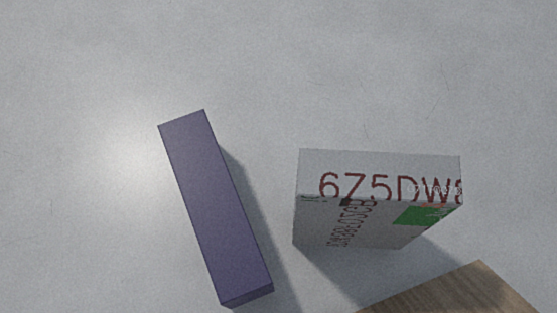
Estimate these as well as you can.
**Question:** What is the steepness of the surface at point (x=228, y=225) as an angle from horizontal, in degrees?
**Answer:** 0 degrees.

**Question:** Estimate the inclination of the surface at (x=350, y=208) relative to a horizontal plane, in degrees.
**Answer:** 90 degrees.

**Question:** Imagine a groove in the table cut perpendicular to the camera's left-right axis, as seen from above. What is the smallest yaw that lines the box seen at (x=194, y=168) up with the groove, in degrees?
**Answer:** 21 degrees.

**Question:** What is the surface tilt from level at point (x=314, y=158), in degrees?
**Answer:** 0 degrees.

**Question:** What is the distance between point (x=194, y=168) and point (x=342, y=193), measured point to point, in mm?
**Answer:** 115 mm.

